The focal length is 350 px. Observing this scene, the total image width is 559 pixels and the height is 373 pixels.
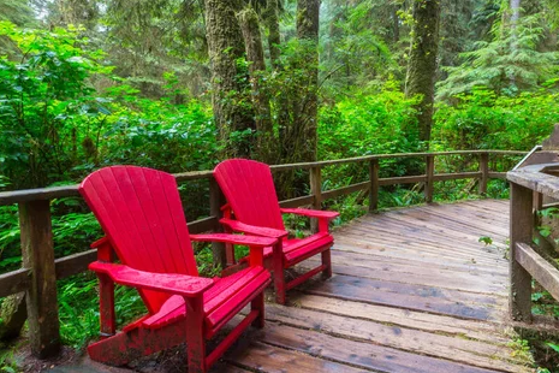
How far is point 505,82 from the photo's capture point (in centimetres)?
910

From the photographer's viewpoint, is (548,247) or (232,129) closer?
(548,247)

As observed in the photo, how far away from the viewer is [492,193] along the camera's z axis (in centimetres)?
678

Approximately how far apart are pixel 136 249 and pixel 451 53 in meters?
14.2

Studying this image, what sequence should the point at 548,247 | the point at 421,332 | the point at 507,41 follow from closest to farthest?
the point at 421,332, the point at 548,247, the point at 507,41

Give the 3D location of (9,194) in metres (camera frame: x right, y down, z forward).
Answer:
(-1.14, 0.03, 1.58)

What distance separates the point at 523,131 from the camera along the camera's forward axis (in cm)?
701

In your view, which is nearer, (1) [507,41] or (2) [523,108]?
(2) [523,108]

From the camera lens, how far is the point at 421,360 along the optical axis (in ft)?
5.38

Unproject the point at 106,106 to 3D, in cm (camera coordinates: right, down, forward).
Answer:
(-149, -70, 313)

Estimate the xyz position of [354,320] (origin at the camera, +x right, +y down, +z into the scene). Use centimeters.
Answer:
(45, 79, 205)

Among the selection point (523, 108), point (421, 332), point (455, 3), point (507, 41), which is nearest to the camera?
point (421, 332)

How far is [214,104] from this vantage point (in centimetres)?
401

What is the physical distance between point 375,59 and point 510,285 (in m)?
3.59

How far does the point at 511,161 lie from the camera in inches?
284

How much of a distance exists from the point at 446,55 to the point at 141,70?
35.2 feet

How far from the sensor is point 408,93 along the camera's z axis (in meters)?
6.52

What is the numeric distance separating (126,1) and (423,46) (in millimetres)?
5238

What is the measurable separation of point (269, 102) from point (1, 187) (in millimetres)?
2640

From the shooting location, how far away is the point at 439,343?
1.77 m

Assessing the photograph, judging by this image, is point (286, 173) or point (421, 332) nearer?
point (421, 332)

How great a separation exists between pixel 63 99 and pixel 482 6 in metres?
14.9

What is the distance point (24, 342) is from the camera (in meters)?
1.91
